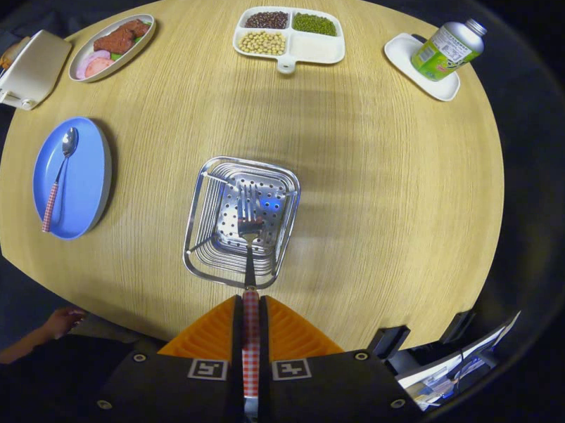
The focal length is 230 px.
1. So how far away from us is the spot at column 302, row 62 in this picture?
Its depth is about 24.4 centimeters.
2. Estimate the real-world distance between the spot at column 272, row 346 and the spot at column 242, row 203.
Roughly 18.2 centimeters.
3. I'm checking: the spot at column 173, row 258 further than 40 centimeters from the camera?
no
